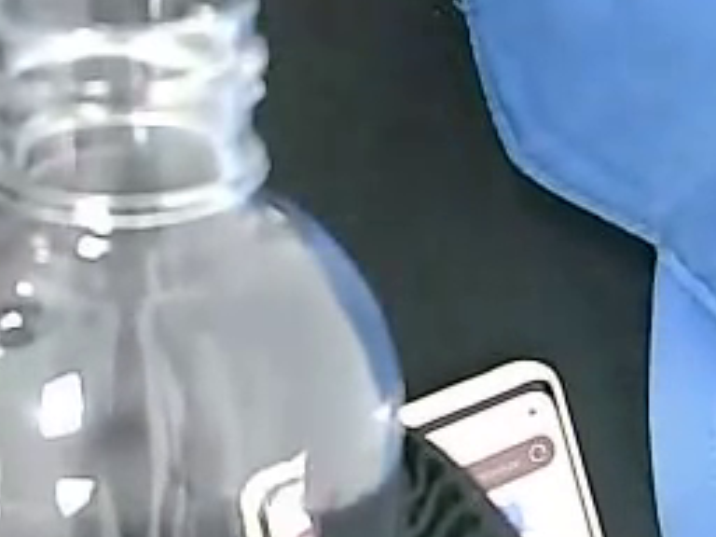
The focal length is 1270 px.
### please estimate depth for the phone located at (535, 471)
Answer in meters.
0.272

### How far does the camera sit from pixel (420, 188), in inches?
10.5

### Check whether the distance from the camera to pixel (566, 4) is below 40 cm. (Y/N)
Y

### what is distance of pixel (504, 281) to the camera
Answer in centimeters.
27.3

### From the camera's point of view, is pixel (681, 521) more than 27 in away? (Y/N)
N

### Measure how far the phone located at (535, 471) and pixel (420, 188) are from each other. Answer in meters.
0.064

